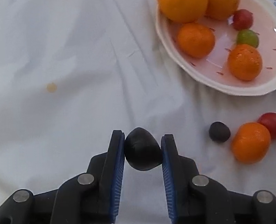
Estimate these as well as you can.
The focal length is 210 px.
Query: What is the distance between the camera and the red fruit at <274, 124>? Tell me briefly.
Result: The red fruit at <274, 124> sits 201 millimetres from the camera.
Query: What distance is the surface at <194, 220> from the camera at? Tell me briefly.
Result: The depth of the surface at <194, 220> is 69 millimetres.
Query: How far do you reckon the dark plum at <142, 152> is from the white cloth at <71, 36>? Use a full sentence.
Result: The real-world distance between the dark plum at <142, 152> and the white cloth at <71, 36> is approximately 173 millimetres.
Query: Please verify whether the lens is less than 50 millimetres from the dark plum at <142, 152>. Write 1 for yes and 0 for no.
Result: 0
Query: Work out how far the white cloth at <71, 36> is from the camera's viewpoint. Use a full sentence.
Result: Relative to the camera, the white cloth at <71, 36> sits at a depth of 224 millimetres.
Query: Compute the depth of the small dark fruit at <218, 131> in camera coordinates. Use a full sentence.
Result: From the lens, the small dark fruit at <218, 131> is about 209 millimetres away.
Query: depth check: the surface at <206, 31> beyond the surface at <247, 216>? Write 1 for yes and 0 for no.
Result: 1
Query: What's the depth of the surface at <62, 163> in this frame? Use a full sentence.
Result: The range from the camera to the surface at <62, 163> is 186 millimetres.
